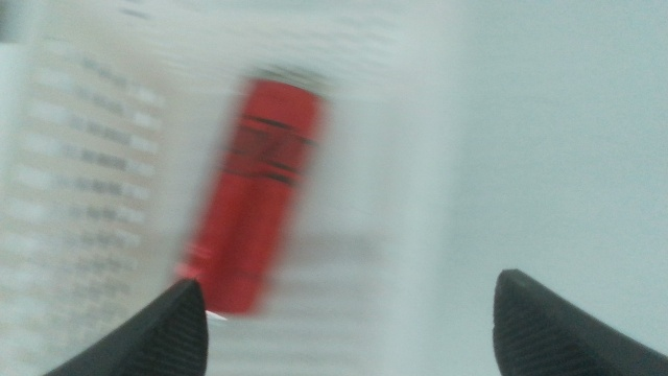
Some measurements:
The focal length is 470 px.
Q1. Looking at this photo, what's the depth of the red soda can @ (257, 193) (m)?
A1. The camera sees the red soda can @ (257, 193) at a depth of 0.270 m.

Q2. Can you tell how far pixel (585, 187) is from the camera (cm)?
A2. Pixel (585, 187) sits 33.1 cm from the camera.

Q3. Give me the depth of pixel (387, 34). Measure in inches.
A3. Measured from the camera, pixel (387, 34) is 10.2 in away.

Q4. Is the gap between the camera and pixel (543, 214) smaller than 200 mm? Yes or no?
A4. No

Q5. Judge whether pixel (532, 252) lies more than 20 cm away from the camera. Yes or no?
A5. Yes

